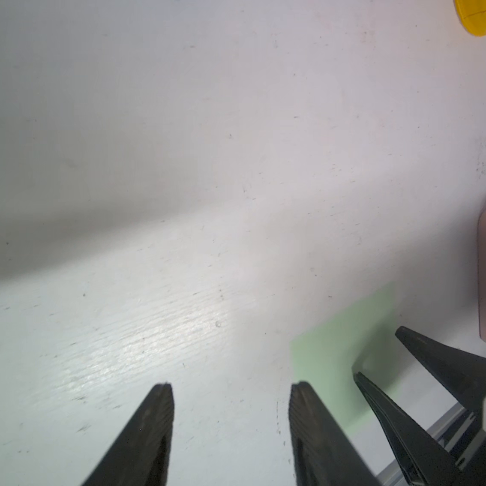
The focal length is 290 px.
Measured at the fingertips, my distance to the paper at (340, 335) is 16.6 cm.
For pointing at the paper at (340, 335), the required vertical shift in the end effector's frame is down.
